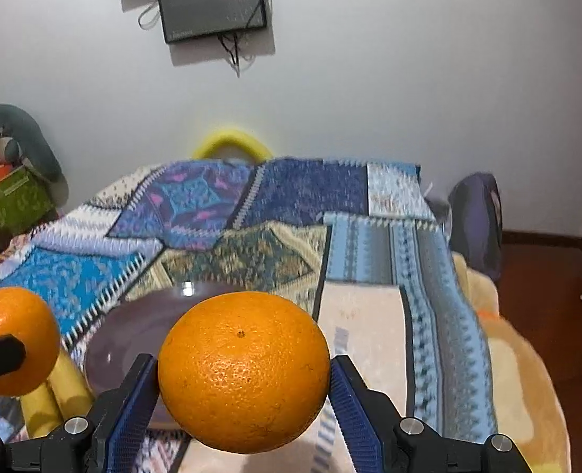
[request] Does the camera see the spot at (167, 138) from a shorter distance than the spot at (313, 279)?
A) No
B) Yes
[reply] A) No
[request] Compared with the spot at (459, 139), is the spot at (456, 442) closer to the camera?
A) Yes
B) No
[reply] A) Yes
[request] Please tell me the depth of the spot at (159, 134) as seen from the camera.
A) 131 cm
B) 288 cm
[reply] A) 131 cm
[request] Is the spot at (7, 105) out past 200 cm from the camera?
A) No
B) Yes
[reply] A) No
[request] Depth of the spot at (340, 121) from the viewer?
A) 128 cm
B) 84 cm
C) 55 cm
D) 36 cm
[reply] A) 128 cm
